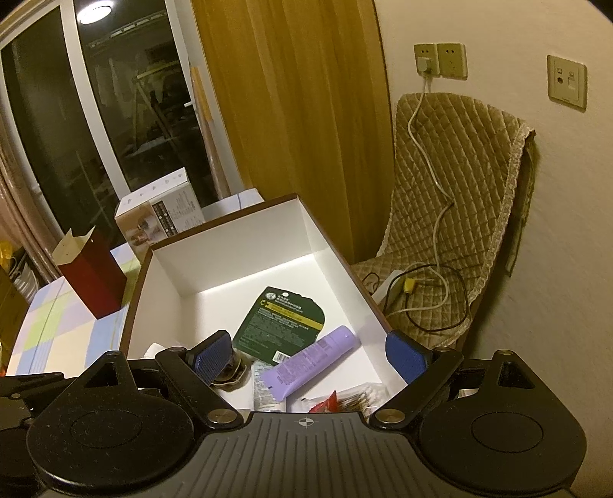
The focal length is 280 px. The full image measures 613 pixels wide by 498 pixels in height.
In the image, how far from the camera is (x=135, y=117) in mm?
1362

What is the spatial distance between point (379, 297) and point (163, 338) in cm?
60.6

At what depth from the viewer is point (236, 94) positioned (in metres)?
0.605

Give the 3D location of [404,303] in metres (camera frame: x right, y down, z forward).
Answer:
(0.277, 0.108, 0.769)

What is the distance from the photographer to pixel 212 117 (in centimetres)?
89.0

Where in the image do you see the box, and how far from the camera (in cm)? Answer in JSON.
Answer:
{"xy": [230, 261], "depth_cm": 44.4}

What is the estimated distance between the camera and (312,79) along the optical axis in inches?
25.62

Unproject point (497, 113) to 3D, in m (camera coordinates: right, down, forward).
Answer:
(0.373, -0.294, 0.407)

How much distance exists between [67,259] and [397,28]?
0.961 meters

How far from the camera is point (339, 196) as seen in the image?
35.02 inches

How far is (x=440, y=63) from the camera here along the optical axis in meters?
0.507

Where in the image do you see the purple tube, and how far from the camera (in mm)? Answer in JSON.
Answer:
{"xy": [314, 364], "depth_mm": 294}

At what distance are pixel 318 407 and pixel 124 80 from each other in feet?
6.266

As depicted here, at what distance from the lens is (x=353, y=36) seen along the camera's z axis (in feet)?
1.991

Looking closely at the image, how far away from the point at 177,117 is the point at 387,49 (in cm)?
137.2

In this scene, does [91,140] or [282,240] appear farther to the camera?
[91,140]

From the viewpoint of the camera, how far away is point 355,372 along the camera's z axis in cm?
30.0

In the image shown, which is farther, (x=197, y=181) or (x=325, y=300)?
(x=197, y=181)

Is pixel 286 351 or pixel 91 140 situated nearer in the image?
pixel 286 351
